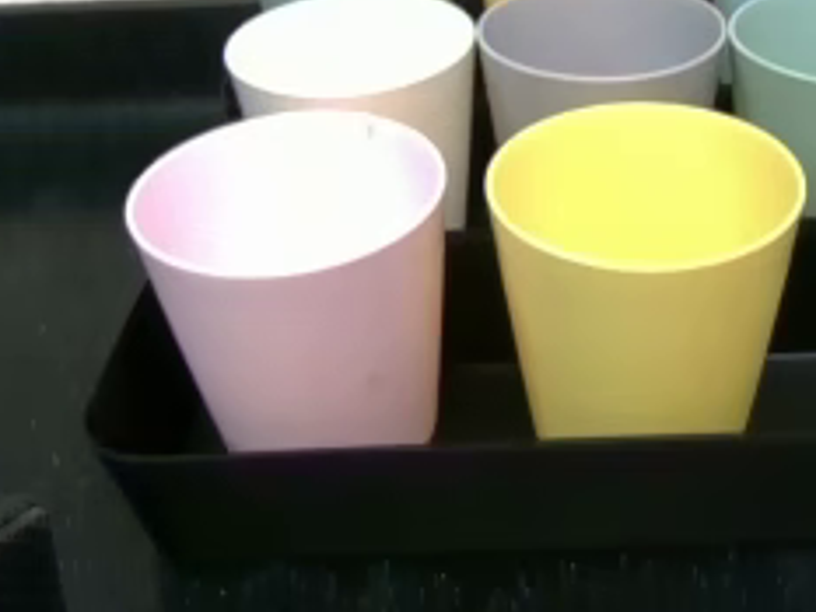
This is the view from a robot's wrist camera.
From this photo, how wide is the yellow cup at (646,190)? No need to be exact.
0.06 m.
